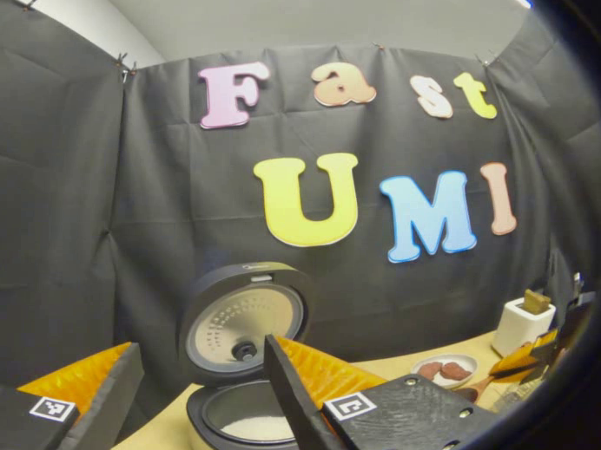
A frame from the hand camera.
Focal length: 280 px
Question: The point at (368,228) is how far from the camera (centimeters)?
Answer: Looks like 92.5 cm.

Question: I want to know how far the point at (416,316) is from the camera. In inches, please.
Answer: I'd estimate 35.9 in.

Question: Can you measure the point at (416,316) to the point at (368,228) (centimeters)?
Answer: My estimate is 41.5 cm.

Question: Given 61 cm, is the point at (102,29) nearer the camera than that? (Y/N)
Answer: N

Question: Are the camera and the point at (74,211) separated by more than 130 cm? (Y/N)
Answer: N

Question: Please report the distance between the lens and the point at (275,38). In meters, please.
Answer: Depth: 2.630 m.

